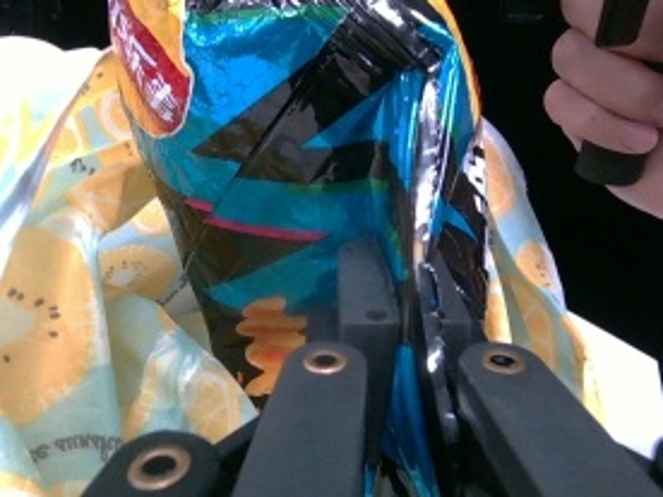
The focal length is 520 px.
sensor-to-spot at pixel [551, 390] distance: 6.6 cm
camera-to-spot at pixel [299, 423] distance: 6.1 cm
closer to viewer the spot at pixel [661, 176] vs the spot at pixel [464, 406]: The spot at pixel [464, 406]
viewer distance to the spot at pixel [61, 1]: 111.9 cm
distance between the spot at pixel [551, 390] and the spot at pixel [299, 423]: 3.2 cm
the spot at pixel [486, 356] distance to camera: 7.4 cm
